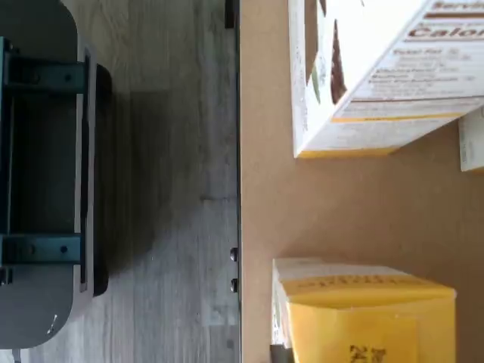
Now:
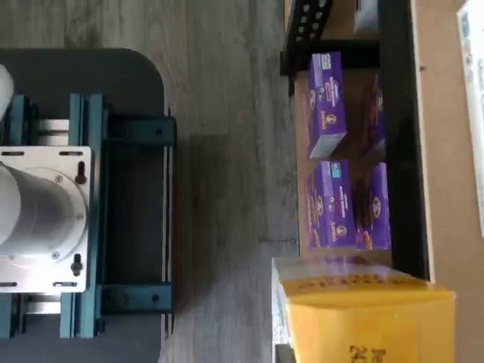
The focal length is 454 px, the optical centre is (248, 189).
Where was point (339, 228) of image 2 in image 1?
hidden
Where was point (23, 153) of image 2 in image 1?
out of view
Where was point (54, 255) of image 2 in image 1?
out of view
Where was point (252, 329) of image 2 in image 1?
[192, 285]
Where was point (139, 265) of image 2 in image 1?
[51, 216]
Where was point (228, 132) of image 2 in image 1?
[170, 87]
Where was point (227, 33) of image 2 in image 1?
out of view
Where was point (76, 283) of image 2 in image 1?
out of view
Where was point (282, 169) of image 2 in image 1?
[226, 125]
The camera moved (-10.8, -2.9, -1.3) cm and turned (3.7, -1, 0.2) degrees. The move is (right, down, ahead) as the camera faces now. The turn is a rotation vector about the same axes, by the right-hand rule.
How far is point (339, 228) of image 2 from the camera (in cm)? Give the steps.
In image 1: hidden, so can't triangulate
Depth by eye: about 72.0 cm
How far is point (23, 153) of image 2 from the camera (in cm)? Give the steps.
In image 1: out of view, so can't triangulate
Depth by eye: about 59.7 cm
